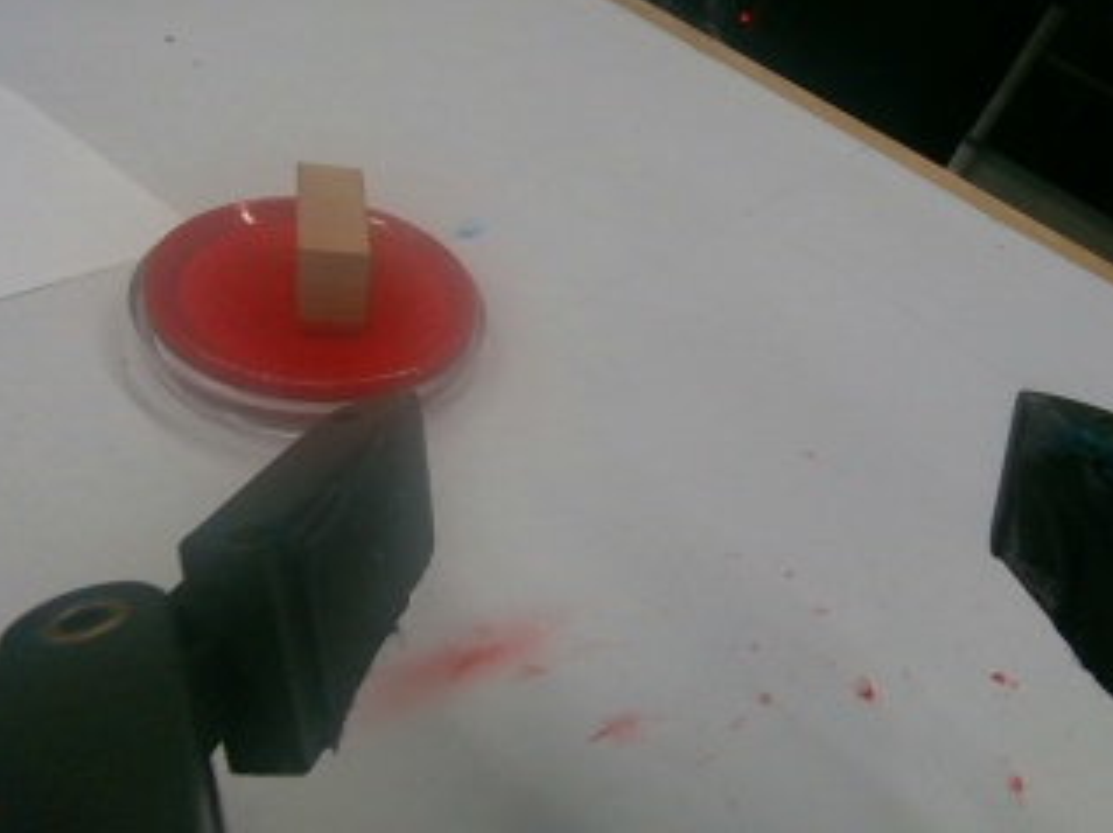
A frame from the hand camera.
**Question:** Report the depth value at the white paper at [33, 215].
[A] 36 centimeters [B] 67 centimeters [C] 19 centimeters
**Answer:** C

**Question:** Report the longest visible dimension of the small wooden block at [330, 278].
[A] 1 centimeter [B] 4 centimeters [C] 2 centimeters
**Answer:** B

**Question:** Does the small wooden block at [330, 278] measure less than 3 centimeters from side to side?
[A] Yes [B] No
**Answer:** A

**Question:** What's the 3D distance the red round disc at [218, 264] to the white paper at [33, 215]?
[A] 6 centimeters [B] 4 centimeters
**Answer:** A

